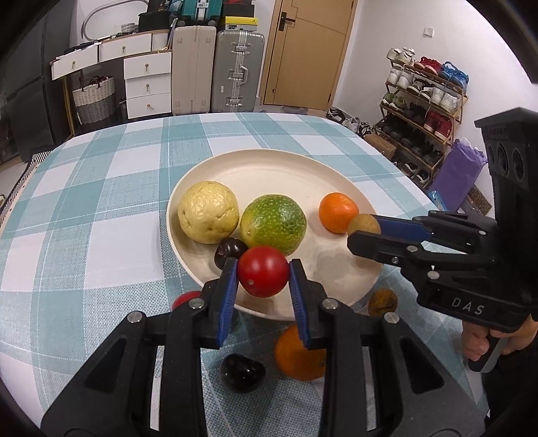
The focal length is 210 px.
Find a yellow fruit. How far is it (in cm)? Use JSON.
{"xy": [208, 210], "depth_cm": 13.6}
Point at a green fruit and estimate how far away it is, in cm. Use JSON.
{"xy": [273, 220], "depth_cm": 13.3}
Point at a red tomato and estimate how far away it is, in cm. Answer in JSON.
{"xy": [262, 267], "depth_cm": 10.6}
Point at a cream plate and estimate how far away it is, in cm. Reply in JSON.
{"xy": [253, 173], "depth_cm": 23.5}
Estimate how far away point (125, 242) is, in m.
0.152
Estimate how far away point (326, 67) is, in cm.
180.4
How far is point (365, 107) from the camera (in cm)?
175.9
